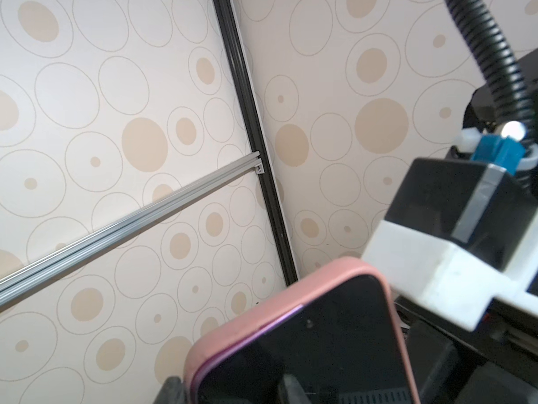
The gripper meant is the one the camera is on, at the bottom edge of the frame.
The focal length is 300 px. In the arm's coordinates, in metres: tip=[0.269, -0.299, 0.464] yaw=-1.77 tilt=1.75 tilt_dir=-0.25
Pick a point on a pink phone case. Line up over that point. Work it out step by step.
Pink phone case: pixel (238, 333)
Spot straight below the gripper: (227, 394)
Offset right in the image ≈ 0.009 m
Offset up in the image ≈ 0.003 m
Image right, in the arm's axes = (cos(yaw), sin(yaw)) = (cos(-1.77), sin(-1.77)) = (-0.198, -0.980)
Image up, in the arm's axes = (-sin(yaw), cos(yaw)) = (0.980, -0.198)
Move = offset right × image right + offset up × image up = 0.009 × (-0.198, -0.980) + 0.003 × (0.980, -0.198) = (0.001, -0.009) m
Goal = tip + move = (0.269, -0.299) + (0.001, -0.009) = (0.270, -0.308) m
Distance to move = √(0.001² + (-0.009)²) = 0.009 m
Lined up to begin with (within 0.02 m)? 0.009 < 0.02, so yes
